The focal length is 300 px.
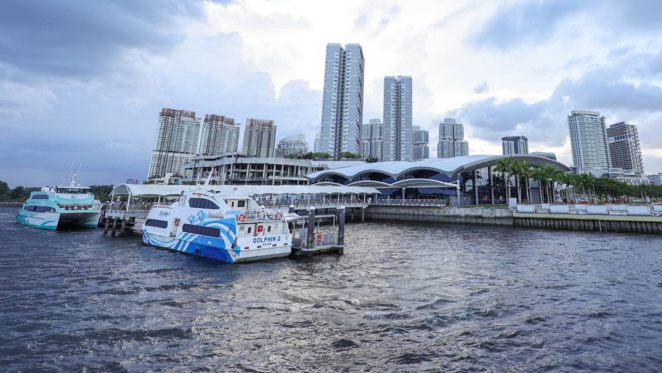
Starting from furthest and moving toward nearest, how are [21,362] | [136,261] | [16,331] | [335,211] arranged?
[335,211] → [136,261] → [16,331] → [21,362]

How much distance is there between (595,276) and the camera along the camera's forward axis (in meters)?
17.9

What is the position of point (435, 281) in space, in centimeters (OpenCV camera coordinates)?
(588, 532, 1673)

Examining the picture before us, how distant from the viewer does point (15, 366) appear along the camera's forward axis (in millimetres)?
8016

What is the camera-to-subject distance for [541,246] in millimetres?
28547

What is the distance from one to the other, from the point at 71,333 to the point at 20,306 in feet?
14.8

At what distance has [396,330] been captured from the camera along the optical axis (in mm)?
10578

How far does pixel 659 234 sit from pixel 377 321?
4465 centimetres

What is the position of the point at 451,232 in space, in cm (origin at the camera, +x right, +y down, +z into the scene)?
(1585, 606, 3909)

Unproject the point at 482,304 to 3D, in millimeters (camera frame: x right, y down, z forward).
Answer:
(6727, 5232, 13211)

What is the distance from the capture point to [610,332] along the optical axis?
416 inches

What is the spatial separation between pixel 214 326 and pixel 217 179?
78.1 ft

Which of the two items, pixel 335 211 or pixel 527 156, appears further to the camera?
pixel 527 156

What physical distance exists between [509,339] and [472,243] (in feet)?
72.8

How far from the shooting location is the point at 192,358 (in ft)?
28.3

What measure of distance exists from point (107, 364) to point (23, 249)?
933 inches

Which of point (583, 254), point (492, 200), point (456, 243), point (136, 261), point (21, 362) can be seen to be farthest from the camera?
point (492, 200)

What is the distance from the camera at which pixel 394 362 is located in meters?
8.52

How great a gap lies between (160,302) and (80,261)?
12.1 meters

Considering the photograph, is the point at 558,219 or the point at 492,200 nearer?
the point at 558,219

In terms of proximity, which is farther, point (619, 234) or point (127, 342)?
point (619, 234)

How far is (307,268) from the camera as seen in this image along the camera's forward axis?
771 inches

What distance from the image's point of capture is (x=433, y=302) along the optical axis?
13.3m
